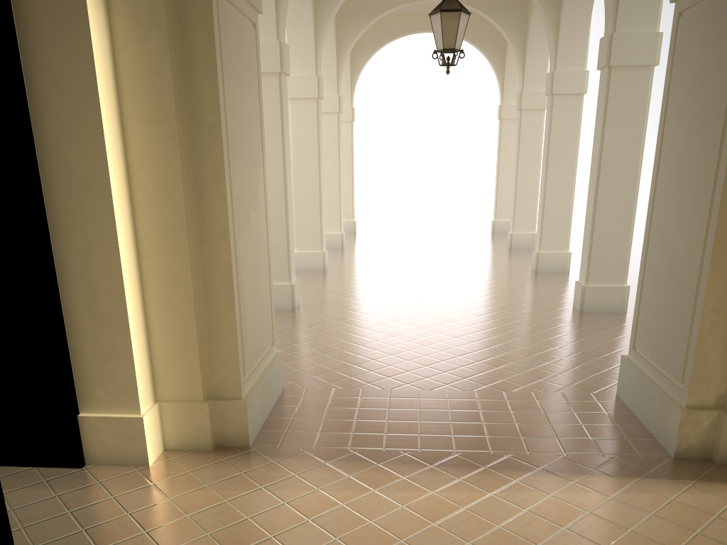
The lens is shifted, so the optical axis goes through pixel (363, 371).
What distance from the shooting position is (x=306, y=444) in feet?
17.6

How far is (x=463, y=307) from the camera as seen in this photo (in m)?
10.3

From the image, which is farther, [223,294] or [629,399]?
[629,399]

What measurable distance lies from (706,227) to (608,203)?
5.10 meters

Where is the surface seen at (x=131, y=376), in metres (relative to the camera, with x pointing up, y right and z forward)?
(-0.04, -1.79, 4.80)

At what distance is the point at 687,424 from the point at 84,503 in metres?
4.64

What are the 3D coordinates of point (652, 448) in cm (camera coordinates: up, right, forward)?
(-64, 244, 524)

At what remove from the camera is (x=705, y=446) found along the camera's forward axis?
5.00m

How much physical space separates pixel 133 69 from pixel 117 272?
4.69ft

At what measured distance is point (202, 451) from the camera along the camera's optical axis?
5.24 m

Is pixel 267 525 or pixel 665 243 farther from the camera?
pixel 665 243

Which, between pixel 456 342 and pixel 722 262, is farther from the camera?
pixel 456 342

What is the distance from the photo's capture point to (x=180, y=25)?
14.3ft

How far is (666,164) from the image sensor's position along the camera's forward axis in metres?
5.41

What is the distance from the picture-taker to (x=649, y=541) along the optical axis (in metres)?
3.95

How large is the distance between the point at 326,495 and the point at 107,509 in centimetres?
155

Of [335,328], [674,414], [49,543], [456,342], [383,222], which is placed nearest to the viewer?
[49,543]

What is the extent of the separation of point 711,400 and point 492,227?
1679 cm

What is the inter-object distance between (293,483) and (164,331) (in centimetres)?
161

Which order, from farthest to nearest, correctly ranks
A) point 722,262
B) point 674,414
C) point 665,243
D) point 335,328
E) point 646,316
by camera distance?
point 335,328, point 646,316, point 665,243, point 674,414, point 722,262

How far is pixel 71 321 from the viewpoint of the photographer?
15.4ft

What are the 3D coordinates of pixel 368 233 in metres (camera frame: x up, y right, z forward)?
(4.68, 0.18, 21.11)

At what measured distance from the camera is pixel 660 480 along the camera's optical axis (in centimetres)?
471
